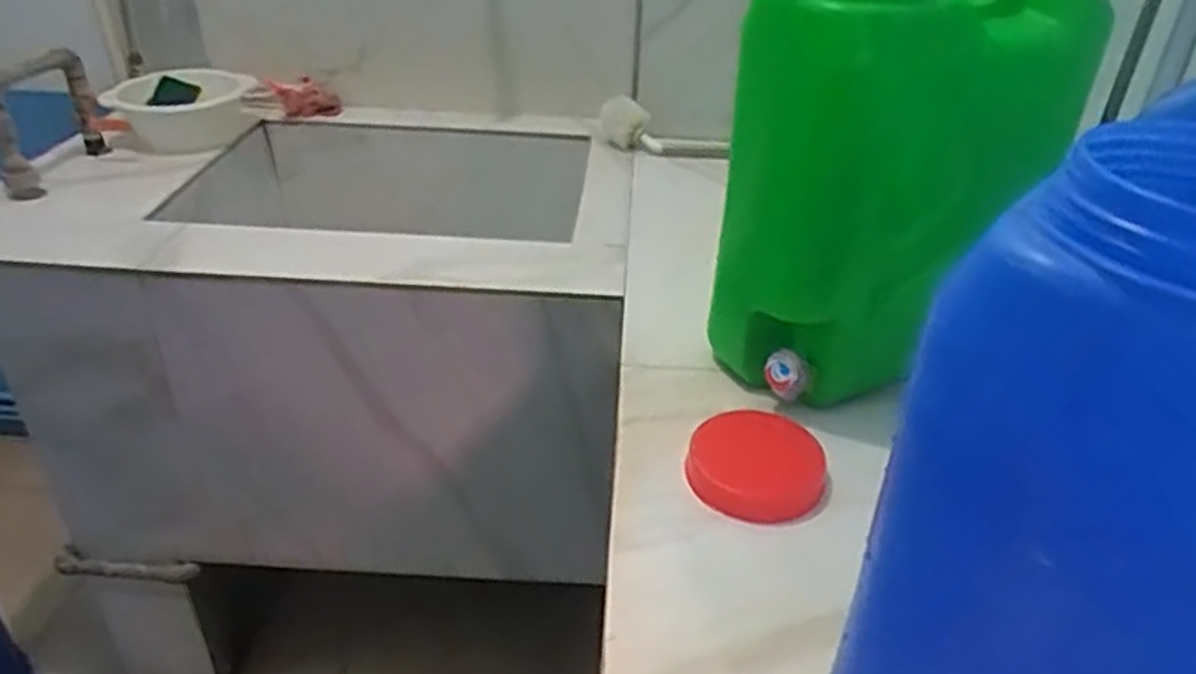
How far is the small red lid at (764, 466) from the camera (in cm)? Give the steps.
Opposite edges: (683, 466), (827, 466)
True size ≈ 13.0 cm
Size in the image = 827 - 683 = 144 px
Focal length ≈ 850 px
Depth = focal length × true size / size in the image = 850 × 13.0 / 144 = 76.7 cm
